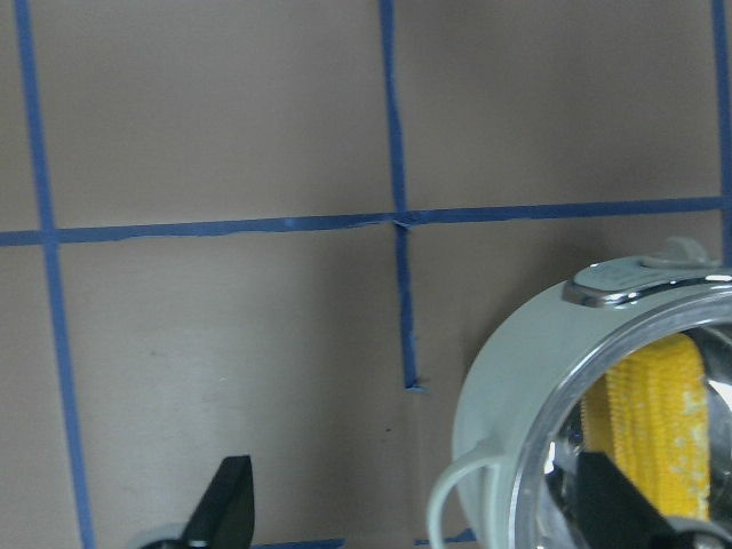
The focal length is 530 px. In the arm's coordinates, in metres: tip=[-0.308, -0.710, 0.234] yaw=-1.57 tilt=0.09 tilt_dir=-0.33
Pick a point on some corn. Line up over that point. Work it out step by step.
Corn: pixel (644, 411)
Spot straight below the gripper: (378, 344)
Offset right in the picture ≈ 0.162 m
Offset up in the picture ≈ -0.033 m
Picture right, in the arm's axes = (cos(yaw), sin(yaw)) = (cos(-1.57), sin(-1.57)) = (0.001, -1.000)
Picture up, in the arm's axes = (-sin(yaw), cos(yaw)) = (1.000, 0.001)
Move = offset right * picture right + offset up * picture up = 0.162 * (0.001, -1.000) + (-0.033) * (1.000, 0.001) = (-0.033, -0.162) m
New position = tip + move = (-0.308, -0.710) + (-0.033, -0.162) = (-0.341, -0.872) m
Length of the move = sqrt((-0.033)^2 + (-0.162)^2) = 0.165 m
Already lined up (within 0.02 m)? 0.165 >= 0.02, so no
